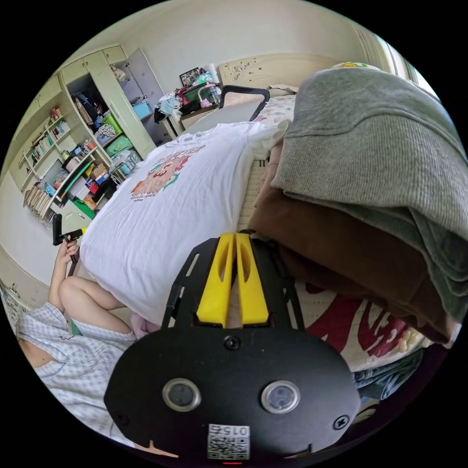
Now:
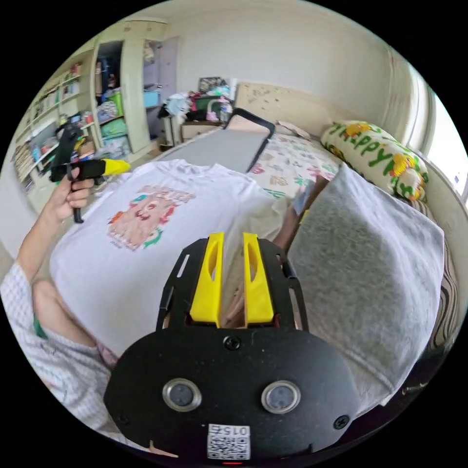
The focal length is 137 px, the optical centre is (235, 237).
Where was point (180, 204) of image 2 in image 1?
[192, 154]
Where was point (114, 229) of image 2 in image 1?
[136, 193]
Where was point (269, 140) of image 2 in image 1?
[266, 102]
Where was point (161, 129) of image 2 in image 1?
[163, 133]
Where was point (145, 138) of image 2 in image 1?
[151, 144]
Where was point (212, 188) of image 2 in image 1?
[219, 136]
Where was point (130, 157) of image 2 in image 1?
hidden
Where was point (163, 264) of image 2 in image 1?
[181, 191]
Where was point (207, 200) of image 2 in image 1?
[217, 143]
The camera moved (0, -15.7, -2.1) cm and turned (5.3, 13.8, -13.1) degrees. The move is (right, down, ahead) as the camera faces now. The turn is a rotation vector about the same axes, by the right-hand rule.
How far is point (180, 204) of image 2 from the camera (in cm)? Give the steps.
Match in image 1: (192, 154)
Lens distortion: too large to triangulate
Depth by eye ≈ 37.3 cm
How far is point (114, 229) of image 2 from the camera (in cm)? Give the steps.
Match in image 1: (136, 193)
Lens distortion: too large to triangulate
Depth by eye ≈ 30.2 cm
